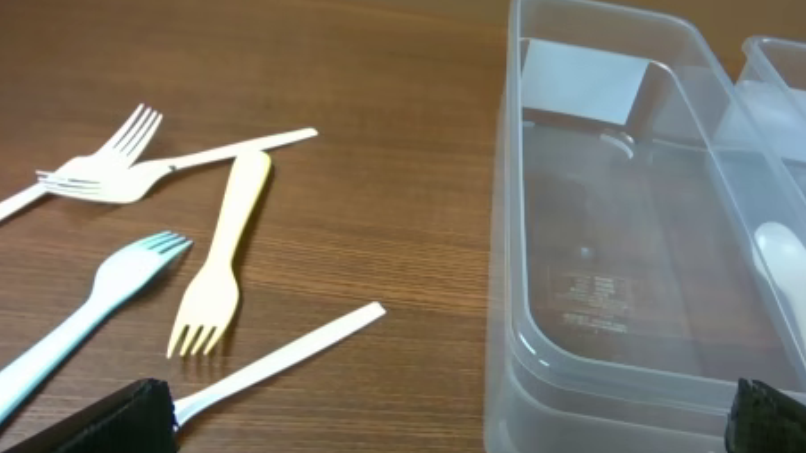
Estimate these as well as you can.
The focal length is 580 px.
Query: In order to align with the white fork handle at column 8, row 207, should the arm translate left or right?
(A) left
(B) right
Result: (A)
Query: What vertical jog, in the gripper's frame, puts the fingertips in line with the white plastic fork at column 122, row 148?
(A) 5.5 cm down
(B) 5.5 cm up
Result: (A)
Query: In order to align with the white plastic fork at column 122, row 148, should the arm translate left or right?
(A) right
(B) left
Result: (B)
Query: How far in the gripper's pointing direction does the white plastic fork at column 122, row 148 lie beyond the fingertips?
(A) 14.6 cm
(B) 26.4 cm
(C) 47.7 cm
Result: (B)
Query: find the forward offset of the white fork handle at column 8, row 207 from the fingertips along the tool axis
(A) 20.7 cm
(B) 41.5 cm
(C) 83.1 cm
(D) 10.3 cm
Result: (A)
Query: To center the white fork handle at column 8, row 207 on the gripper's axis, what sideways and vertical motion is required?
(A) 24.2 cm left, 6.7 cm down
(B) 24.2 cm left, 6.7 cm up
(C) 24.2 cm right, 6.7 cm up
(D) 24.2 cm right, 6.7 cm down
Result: (A)
